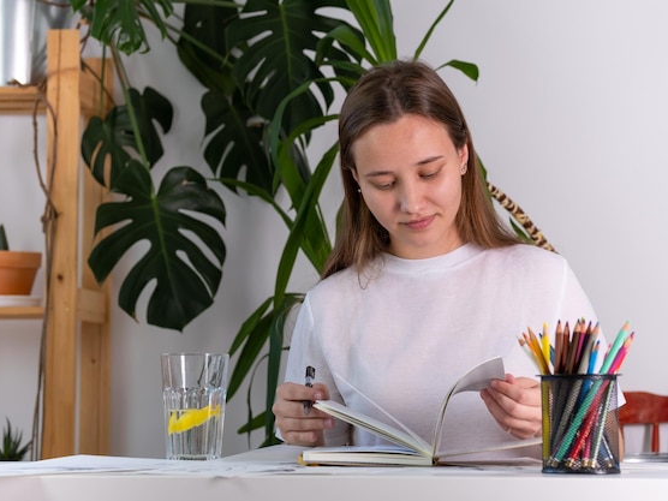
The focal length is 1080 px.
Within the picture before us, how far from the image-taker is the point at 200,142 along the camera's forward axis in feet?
9.61

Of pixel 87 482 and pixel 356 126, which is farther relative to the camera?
pixel 356 126

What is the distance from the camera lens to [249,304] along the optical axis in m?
2.88

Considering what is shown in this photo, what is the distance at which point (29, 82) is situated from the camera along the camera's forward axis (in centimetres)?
280

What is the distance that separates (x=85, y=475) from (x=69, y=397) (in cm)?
175

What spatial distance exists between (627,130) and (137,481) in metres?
2.02

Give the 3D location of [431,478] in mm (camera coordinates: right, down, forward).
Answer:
(83, 193, 910)

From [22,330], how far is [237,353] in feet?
1.93

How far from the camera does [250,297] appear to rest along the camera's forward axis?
2879mm

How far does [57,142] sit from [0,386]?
2.28ft

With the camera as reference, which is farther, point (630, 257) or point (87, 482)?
point (630, 257)

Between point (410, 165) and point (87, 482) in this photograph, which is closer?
point (87, 482)

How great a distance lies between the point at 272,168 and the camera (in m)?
2.81

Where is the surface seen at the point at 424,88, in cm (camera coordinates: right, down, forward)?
(14, -25, 166)

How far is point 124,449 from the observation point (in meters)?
2.90

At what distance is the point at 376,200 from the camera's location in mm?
1636

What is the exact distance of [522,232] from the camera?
2350 mm

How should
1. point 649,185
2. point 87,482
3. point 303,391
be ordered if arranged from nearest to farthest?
1. point 87,482
2. point 303,391
3. point 649,185

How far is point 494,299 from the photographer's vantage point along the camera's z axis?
1.70 metres

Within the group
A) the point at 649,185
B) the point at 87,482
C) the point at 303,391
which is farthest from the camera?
the point at 649,185

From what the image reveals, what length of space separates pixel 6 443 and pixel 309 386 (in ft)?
4.90

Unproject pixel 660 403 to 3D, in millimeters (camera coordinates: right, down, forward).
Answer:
(795, 372, 2617)

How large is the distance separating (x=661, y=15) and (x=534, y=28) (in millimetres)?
315
